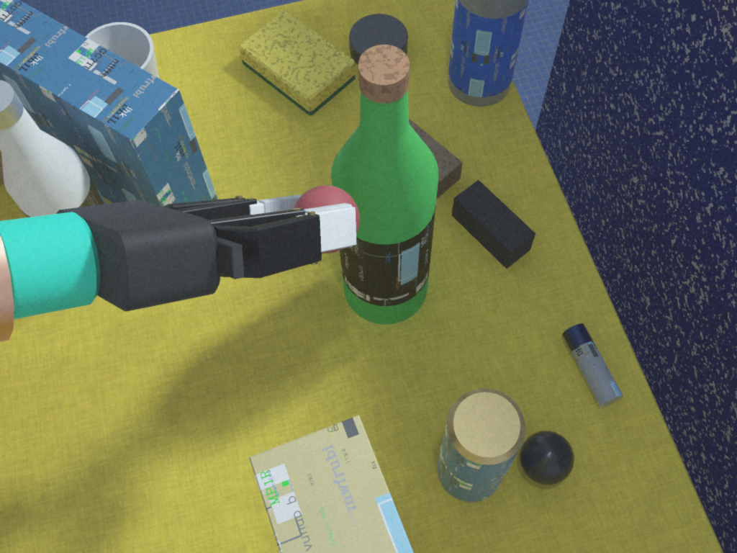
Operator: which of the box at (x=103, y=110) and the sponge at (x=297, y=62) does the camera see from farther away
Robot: The sponge.
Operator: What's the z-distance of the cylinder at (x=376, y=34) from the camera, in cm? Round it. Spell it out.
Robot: Eighty-six centimetres.
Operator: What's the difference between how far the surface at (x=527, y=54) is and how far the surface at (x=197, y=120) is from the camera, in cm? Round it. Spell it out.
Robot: Eighty-nine centimetres.
